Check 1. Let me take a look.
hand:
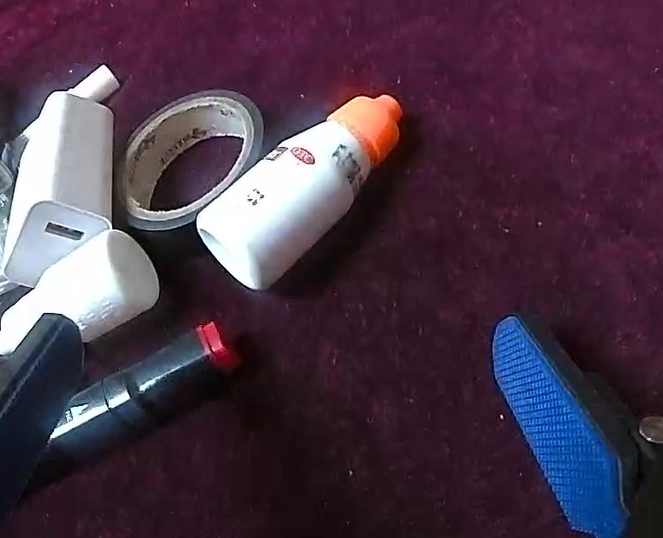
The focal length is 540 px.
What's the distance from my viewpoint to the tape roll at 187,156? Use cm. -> Roughly 18.7 centimetres.
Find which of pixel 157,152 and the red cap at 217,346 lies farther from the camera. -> Pixel 157,152.
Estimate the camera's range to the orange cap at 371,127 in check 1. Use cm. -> Roughly 14.8 centimetres.
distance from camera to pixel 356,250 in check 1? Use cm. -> Roughly 15.0 centimetres.
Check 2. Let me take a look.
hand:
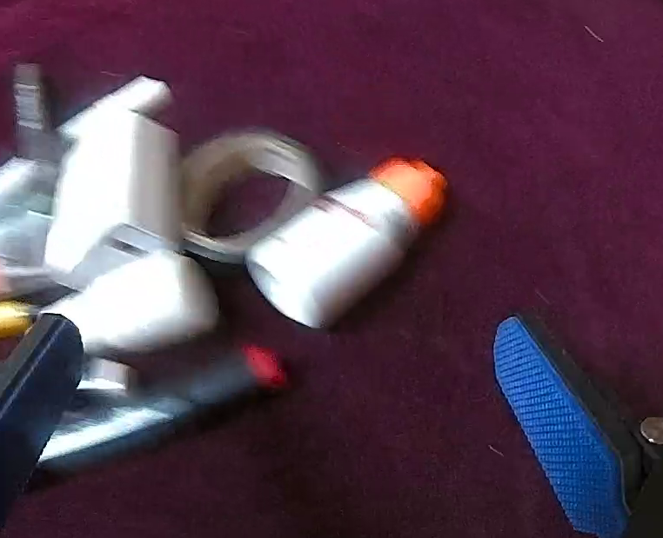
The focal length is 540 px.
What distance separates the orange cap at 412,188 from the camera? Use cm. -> Roughly 17.6 centimetres.
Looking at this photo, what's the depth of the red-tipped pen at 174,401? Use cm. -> Roughly 15.5 centimetres.
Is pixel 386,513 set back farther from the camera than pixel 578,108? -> No.
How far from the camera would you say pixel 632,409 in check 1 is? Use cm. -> Roughly 10.8 centimetres.
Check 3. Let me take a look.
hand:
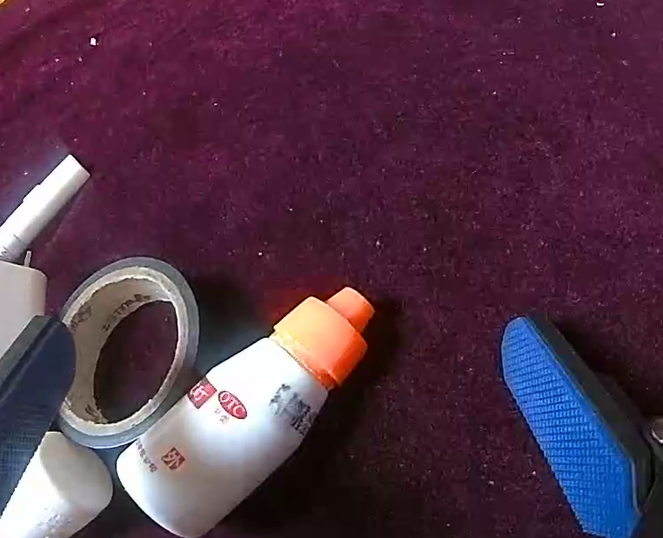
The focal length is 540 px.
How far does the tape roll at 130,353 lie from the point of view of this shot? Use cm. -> Roughly 15.7 centimetres.
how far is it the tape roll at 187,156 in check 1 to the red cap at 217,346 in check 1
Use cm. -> Roughly 8.4 centimetres.
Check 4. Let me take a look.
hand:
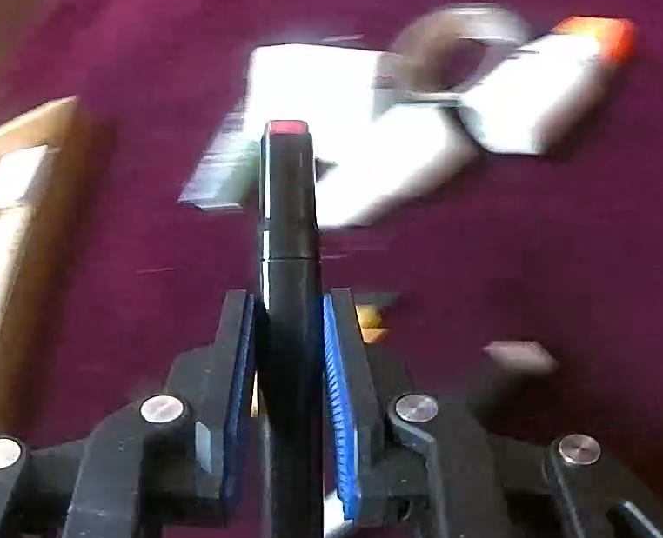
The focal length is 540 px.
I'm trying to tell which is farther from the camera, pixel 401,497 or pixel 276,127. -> Pixel 276,127.
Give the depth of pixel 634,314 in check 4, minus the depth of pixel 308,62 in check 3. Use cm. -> -3.7 centimetres.
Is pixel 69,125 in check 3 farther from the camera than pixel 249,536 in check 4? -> Yes.
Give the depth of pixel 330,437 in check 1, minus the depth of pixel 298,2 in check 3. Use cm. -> -8.4 centimetres.
